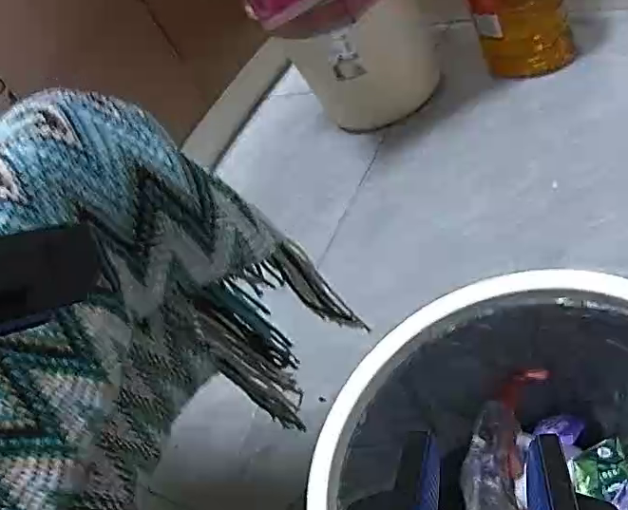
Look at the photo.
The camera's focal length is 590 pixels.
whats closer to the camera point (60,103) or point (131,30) point (60,103)
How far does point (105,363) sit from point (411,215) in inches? 22.9 inches
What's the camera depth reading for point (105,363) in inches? 10.5 inches
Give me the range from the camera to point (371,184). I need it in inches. 34.4 inches
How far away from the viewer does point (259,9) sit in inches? 30.0 inches
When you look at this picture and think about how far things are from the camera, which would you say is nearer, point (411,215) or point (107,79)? point (411,215)
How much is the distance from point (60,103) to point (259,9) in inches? 21.0 inches
